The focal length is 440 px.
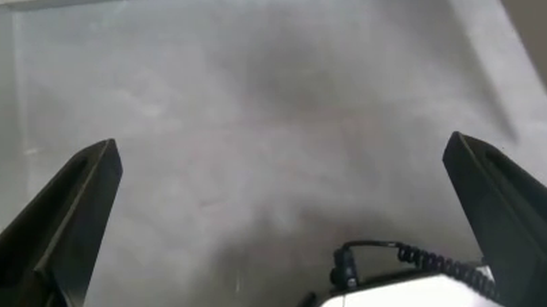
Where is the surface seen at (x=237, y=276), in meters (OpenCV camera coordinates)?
(-0.062, 0.207, 0.728)

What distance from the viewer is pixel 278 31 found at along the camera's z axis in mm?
830

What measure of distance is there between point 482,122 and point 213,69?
1.668 feet

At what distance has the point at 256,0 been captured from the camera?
83.7 centimetres

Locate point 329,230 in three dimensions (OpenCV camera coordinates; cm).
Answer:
(9.5, 13.3, 76.1)

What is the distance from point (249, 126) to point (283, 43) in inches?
6.72

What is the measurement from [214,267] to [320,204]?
210 mm

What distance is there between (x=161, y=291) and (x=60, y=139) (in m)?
0.32

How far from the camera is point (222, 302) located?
0.72 metres

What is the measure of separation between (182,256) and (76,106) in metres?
0.32

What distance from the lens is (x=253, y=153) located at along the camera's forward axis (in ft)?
2.56

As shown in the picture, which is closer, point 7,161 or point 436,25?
point 7,161

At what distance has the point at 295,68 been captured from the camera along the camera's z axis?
2.690 ft

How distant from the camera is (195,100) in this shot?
0.79 m

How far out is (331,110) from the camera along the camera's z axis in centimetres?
81.1

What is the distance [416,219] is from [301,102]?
292 millimetres

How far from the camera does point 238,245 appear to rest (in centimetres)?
74.0

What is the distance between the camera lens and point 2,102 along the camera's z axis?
2.231ft

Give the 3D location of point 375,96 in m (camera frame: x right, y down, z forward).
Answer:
(0.186, -0.104, 0.825)

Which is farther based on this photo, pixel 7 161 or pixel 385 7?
pixel 385 7
